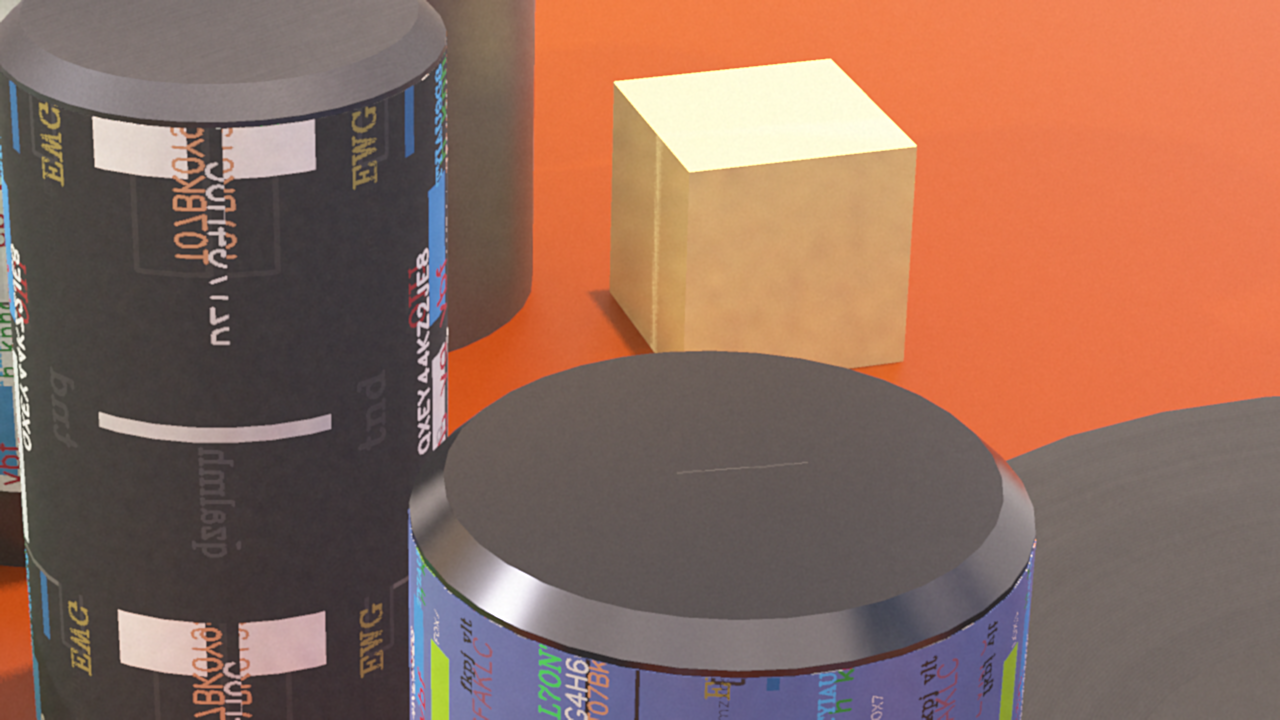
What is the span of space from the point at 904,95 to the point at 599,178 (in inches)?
3.41

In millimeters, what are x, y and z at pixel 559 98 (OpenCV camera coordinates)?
(-18, -60, 802)

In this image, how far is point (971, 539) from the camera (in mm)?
401

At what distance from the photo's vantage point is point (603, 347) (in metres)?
0.689

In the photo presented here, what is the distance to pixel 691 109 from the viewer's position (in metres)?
0.679

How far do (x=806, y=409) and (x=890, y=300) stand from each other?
0.829 feet

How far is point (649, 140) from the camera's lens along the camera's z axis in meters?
0.674

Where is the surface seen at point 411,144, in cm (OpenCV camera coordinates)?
(-3.3, -3.1, 50.4)

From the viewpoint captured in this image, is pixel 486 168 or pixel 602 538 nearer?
pixel 602 538

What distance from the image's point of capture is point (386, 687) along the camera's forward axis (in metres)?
0.538

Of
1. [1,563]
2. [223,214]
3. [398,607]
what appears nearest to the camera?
[223,214]

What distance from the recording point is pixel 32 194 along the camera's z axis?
0.502 m

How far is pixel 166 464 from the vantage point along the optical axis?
509 millimetres

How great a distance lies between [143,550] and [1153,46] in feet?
1.286

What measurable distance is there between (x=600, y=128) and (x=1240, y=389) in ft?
0.576

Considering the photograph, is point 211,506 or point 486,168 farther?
point 486,168

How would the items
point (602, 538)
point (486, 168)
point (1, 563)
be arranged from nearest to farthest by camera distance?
point (602, 538) < point (1, 563) < point (486, 168)

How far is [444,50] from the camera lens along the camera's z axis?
0.512 meters

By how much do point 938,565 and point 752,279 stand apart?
10.82 inches

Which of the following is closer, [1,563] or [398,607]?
[398,607]

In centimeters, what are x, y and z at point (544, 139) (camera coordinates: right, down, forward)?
(-2.1, -4.9, 78.1)

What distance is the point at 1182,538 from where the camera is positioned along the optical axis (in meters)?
0.601
